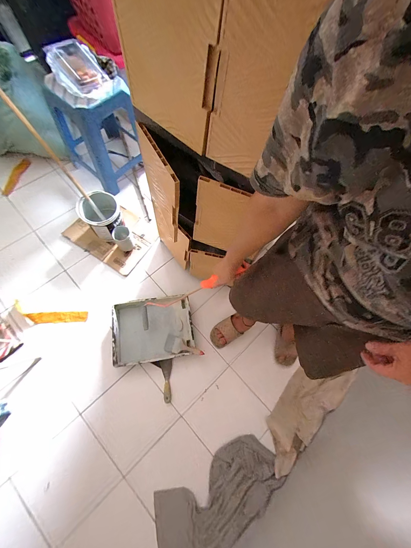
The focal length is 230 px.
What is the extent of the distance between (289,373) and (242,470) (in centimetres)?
42.8

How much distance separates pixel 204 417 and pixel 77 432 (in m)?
0.52

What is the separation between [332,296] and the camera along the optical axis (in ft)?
1.43

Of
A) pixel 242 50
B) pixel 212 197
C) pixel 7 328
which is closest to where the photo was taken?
pixel 242 50

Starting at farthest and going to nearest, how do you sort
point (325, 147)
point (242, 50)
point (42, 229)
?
1. point (42, 229)
2. point (242, 50)
3. point (325, 147)

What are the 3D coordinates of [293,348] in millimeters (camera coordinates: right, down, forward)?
(409, 349, 1057)

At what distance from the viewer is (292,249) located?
44.4cm

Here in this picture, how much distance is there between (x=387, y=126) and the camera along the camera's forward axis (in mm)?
156

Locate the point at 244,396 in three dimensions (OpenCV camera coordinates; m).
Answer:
(0.172, 0.543, 1.005)

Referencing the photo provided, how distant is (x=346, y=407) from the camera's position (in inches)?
36.41

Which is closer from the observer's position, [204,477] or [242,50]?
[242,50]

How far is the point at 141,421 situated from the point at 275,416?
22.62 inches

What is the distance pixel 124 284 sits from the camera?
113.3 cm

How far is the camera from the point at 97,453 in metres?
0.91

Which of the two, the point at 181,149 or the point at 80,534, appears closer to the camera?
the point at 181,149

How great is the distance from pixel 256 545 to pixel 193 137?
1.35 m

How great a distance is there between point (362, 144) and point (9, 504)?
1451 mm

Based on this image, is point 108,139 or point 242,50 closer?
point 242,50

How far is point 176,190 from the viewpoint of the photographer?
0.58 meters

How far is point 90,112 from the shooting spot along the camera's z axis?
1.00m

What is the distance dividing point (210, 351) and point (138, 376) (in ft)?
1.15

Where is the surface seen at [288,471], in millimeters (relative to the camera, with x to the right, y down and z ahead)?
(319, 762, 873)

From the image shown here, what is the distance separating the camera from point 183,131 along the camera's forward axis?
67.6 centimetres
